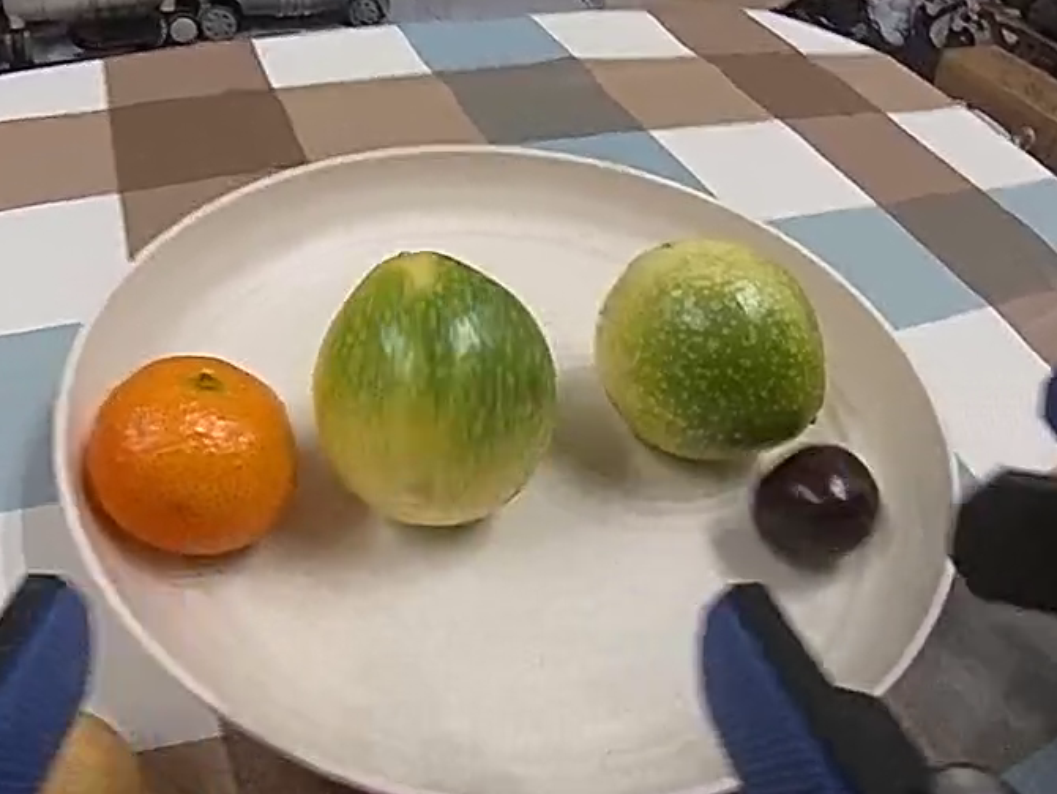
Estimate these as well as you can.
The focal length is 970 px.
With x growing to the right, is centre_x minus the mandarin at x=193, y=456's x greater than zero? Yes.
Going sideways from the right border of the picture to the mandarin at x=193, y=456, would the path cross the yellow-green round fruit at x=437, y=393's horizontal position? Yes.
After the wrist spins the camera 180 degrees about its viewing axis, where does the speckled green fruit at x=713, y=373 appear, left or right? Left.
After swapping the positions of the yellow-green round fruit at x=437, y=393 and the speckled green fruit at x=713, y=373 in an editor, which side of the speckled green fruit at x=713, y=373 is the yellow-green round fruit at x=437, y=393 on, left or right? Right.
